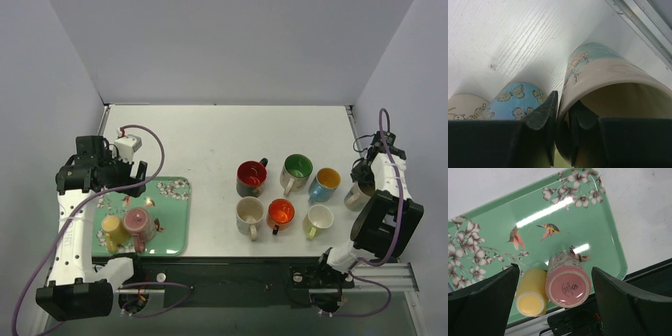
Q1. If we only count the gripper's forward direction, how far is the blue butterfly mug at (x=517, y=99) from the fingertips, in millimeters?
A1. Around 21mm forward.

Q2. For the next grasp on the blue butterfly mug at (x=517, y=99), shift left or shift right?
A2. Confirmed: left.

